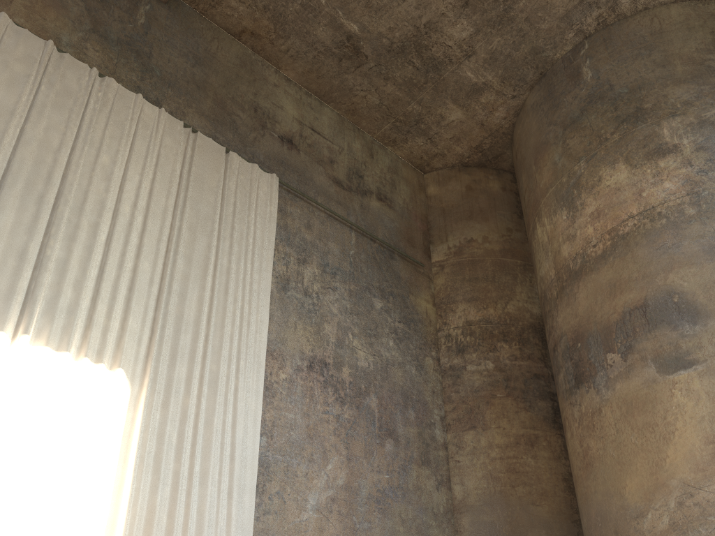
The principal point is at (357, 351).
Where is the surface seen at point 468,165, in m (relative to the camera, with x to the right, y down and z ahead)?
(2.48, -4.16, 13.77)

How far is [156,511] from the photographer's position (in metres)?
6.57

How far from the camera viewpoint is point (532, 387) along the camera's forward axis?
11139 millimetres

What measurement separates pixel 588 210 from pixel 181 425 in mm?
7084

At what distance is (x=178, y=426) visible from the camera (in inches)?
283

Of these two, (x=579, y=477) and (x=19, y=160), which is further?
(x=579, y=477)

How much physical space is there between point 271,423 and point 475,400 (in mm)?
4244

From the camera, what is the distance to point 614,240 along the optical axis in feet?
30.3

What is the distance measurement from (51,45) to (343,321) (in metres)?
5.54

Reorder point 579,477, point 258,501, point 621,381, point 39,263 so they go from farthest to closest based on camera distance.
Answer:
point 579,477 → point 621,381 → point 258,501 → point 39,263

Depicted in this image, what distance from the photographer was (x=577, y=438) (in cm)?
934

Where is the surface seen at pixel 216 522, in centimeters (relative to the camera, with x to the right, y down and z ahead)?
(-161, 196, 703)

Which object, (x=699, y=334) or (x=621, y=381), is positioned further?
(x=621, y=381)

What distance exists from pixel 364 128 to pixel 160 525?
933 cm

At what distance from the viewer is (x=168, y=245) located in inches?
318

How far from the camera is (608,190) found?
963cm

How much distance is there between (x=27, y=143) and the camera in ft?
23.6

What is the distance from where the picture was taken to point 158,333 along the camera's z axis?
7.39 metres

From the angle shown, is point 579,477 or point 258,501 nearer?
point 258,501

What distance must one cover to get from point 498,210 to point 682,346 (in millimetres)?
6151

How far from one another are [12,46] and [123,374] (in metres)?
4.40

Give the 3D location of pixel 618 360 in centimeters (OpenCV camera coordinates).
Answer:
(367, 13, 862)

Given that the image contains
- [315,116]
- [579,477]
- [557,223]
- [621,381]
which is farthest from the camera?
[315,116]
